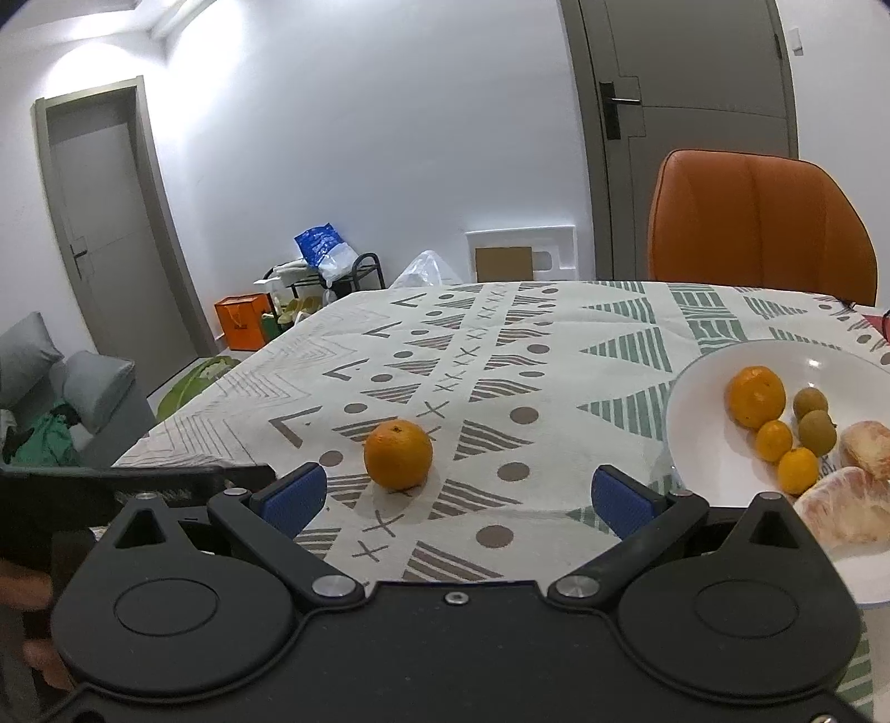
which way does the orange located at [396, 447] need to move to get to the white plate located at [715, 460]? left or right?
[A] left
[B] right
B
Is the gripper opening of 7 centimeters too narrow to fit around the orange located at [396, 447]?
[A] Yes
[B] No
B
